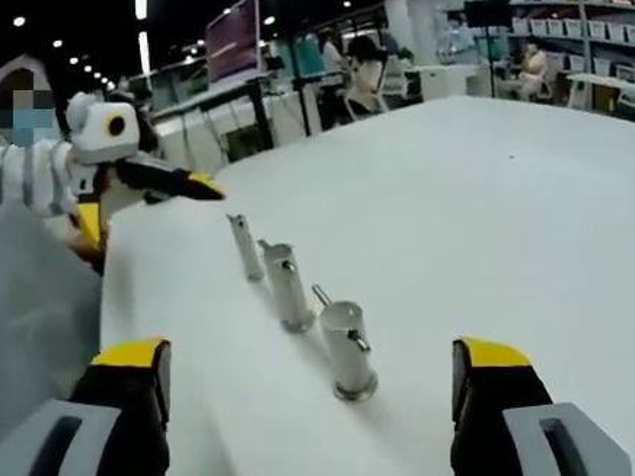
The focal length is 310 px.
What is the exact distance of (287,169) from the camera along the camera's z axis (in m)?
0.547

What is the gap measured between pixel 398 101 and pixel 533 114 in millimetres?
3136

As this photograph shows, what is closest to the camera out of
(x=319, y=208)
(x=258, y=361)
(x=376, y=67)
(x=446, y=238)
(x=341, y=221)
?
(x=258, y=361)

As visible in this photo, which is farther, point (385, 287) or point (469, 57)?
point (469, 57)

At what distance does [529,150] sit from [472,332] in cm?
41.2

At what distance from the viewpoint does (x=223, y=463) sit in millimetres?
131

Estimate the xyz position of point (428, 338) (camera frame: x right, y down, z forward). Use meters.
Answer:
(0.073, 0.067, 0.186)

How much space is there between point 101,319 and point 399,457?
28.9cm

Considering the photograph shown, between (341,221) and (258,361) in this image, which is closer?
(258,361)

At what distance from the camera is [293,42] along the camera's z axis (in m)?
1.712

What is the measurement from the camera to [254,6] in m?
0.620

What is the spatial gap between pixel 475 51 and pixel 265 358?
491.1cm

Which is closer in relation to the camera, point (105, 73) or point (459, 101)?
point (459, 101)

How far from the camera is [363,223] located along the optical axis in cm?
33.0

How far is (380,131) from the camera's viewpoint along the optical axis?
26.47 inches

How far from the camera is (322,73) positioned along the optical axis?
1802 mm

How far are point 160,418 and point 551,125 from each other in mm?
813

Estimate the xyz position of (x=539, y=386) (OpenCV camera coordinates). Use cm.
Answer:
(9.0, 6.3, 9.1)

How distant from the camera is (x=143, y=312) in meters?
0.257

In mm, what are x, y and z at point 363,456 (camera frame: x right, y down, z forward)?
(25, 112, 128)

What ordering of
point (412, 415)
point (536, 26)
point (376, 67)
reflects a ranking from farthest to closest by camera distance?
point (536, 26) > point (376, 67) > point (412, 415)

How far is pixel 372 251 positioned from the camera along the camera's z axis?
0.285 meters

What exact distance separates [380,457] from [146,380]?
0.116 metres
